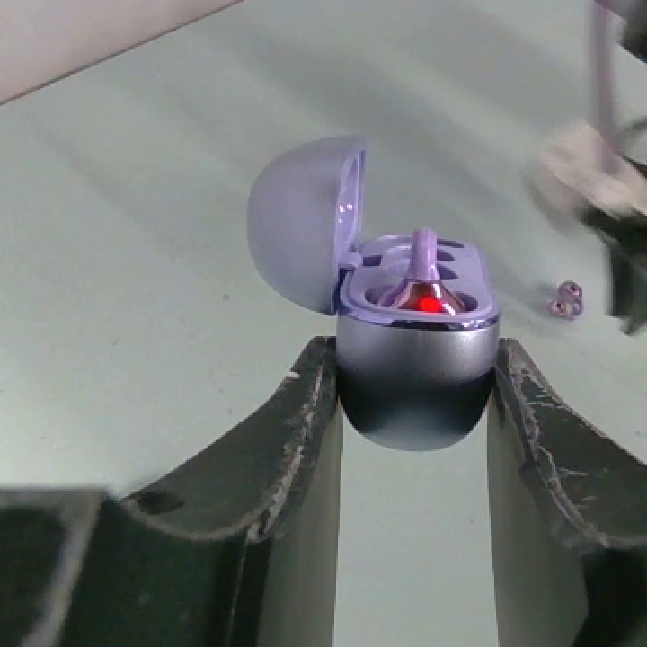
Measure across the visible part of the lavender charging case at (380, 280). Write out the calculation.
Actual span: about 5.4 cm
Endpoints: (299, 146), (470, 429)
Apparent span = sqrt((470 - 299)^2 + (429 - 146)^2) = 331 px
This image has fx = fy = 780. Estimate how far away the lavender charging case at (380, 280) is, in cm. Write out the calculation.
Depth = focal length * actual span / apparent span = 780 * 5.4 / 331 = 12.7 cm
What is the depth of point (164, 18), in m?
0.685
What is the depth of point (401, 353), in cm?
12.0
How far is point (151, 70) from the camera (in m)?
0.650
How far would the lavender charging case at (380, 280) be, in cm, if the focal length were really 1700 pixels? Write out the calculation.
Depth = focal length * actual span / apparent span = 1700 * 5.4 / 331 = 27.7 cm
